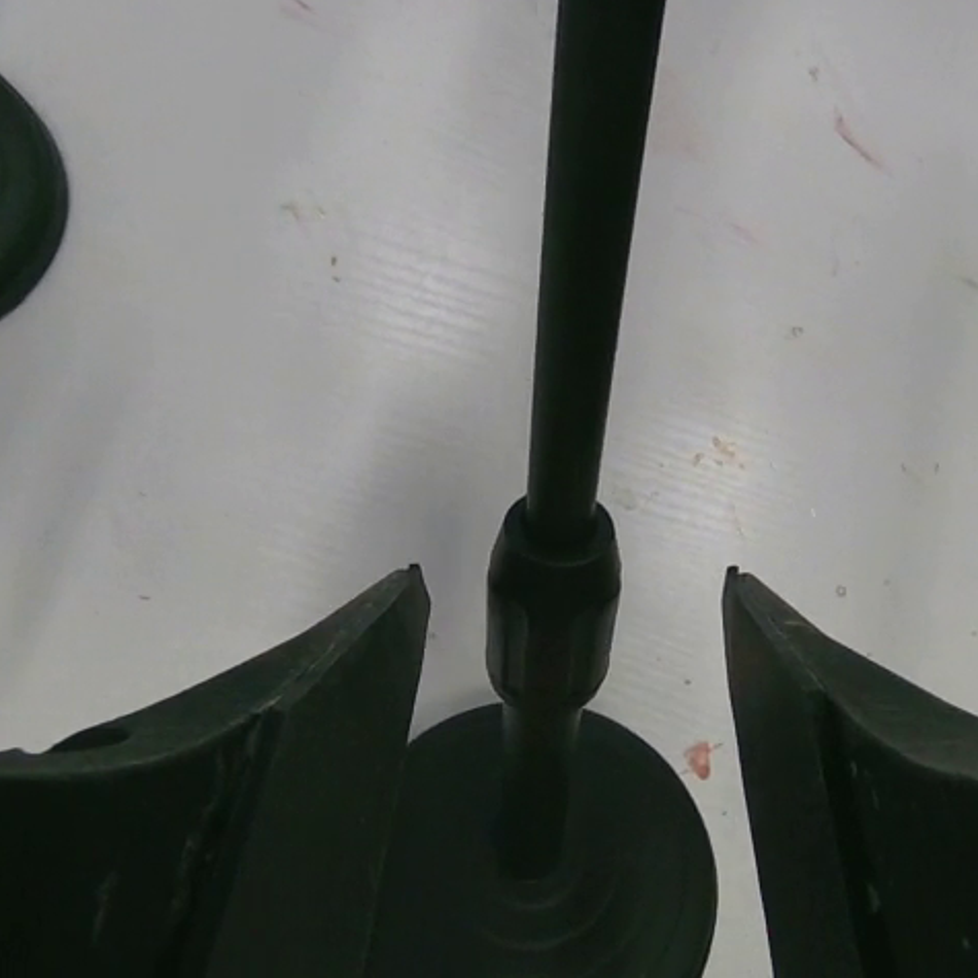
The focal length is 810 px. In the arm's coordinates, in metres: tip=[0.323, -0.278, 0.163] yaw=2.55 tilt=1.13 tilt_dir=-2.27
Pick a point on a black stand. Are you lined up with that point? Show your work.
Black stand: at (550, 853)
Where the gripper would land if lowered straight down: (574, 595)
Gap right in the picture ≈ 0.010 m (measured in the arm's xy plane; from this camera angle, the point appears left of the landing spot)
Gap up in the picture ≈ -0.060 m
Picture right, in the arm's axes = (cos(yaw), sin(yaw)) = (cos(2.55), sin(2.55)) = (-0.830, 0.558)
Picture up, in the arm's axes = (-sin(yaw), cos(yaw)) = (-0.558, -0.830)
Move = gap right × picture right + gap up × picture up = 0.010 × (-0.830, 0.558) + (-0.060) × (-0.558, -0.830) = (0.025, 0.055) m
Target = tip + move = (0.323, -0.278) + (0.025, 0.055) = (0.348, -0.223) m
Distance to move = √(0.025² + 0.055²) = 0.060 m
Lined up (within 0.02 m)? 0.060 ≥ 0.02, so no
